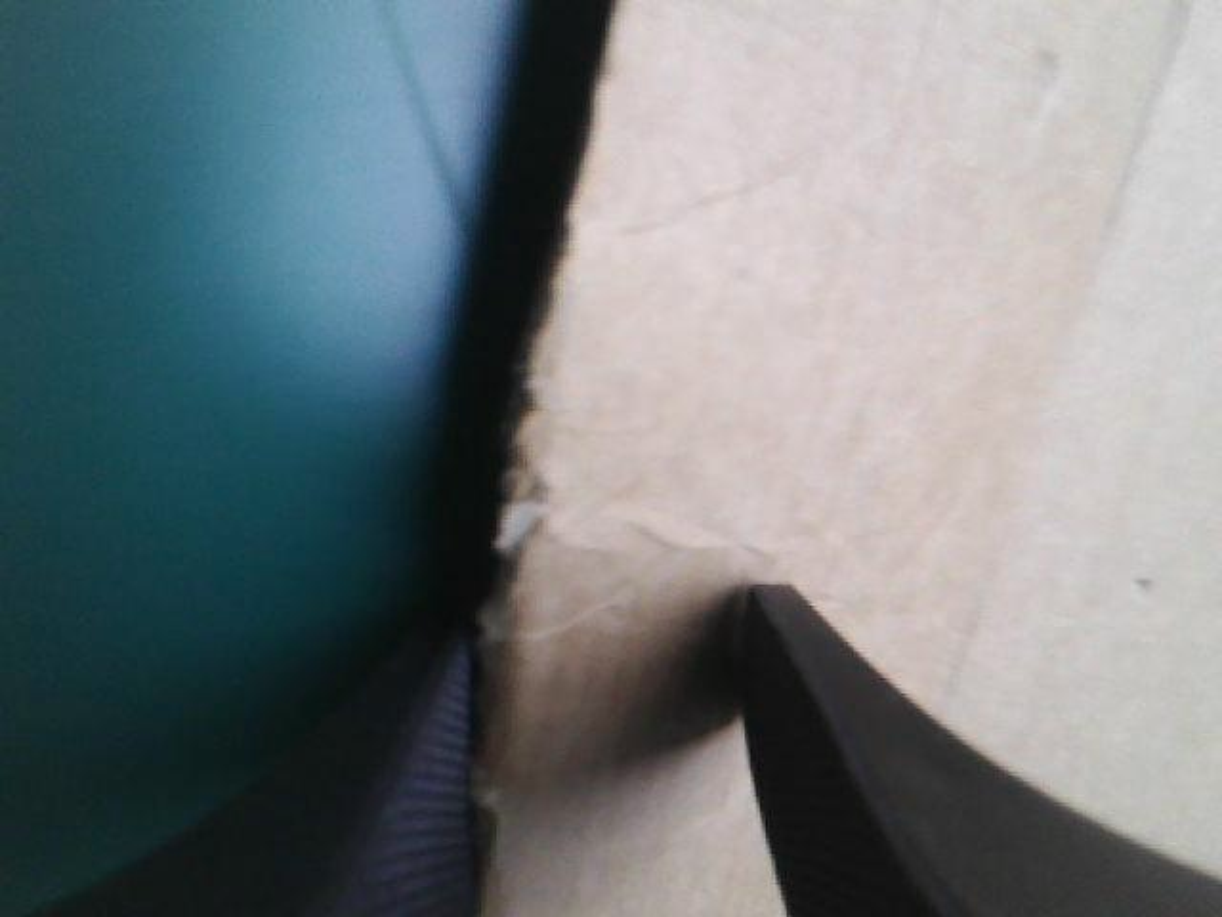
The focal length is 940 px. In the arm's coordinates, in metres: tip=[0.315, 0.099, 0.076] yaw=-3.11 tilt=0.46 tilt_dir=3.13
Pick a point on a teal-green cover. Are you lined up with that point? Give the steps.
Teal-green cover: at (210, 384)
Spot straight below the gripper: (616, 659)
Gap right in the image ≈ -0.041 m
Gap up in the image ≈ 0.044 m
Image right, in the arm's axes = (cos(yaw), sin(yaw)) = (cos(-3.11), sin(-3.11)) = (-1.000, -0.032)
Image up, in the arm's axes = (-sin(yaw), cos(yaw)) = (0.032, -1.000)
Move = gap right × image right + gap up × image up = -0.041 × (-1.000, -0.032) + 0.044 × (0.032, -1.000) = (0.042, -0.043) m
Goal = tip + move = (0.315, 0.099) + (0.042, -0.043) = (0.357, 0.056) m
Length of the move = √(0.042² + (-0.043)²) = 0.060 m
Lined up (within 0.02 m)? 0.060 ≥ 0.02, so no
